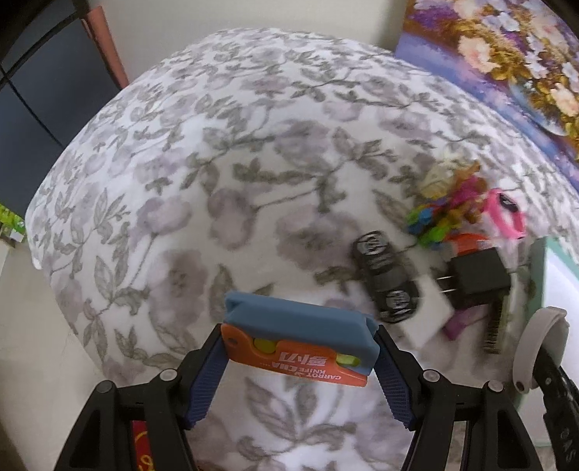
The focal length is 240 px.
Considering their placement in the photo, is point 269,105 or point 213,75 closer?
point 269,105

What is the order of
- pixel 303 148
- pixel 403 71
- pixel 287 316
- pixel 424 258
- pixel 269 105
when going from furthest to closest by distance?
1. pixel 403 71
2. pixel 269 105
3. pixel 303 148
4. pixel 424 258
5. pixel 287 316

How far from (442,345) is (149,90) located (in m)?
0.58

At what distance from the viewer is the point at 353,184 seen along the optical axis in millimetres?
217

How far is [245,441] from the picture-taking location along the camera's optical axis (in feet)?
0.42

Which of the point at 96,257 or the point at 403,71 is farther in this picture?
the point at 403,71

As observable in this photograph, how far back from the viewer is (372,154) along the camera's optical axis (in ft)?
0.76

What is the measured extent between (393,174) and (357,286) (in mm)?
122

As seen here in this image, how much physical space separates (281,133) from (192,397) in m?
0.25

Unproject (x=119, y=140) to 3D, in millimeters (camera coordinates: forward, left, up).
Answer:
(283, 263, 156)

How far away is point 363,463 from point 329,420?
5.3cm

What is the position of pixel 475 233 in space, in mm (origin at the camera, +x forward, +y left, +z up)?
(191, -189, 8)

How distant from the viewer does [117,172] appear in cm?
25.0

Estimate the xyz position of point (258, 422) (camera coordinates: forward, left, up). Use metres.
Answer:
(0.136, 0.025, -0.137)

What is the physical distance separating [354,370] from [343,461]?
0.394ft

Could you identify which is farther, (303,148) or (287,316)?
(303,148)

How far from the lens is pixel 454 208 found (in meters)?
0.16

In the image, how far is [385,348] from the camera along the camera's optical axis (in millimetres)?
82

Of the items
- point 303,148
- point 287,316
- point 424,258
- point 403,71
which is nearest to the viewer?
point 287,316

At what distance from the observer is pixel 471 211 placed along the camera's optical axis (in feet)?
0.53

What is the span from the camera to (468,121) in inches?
10.35

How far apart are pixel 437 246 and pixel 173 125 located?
1.107 feet

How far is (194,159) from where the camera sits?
242mm
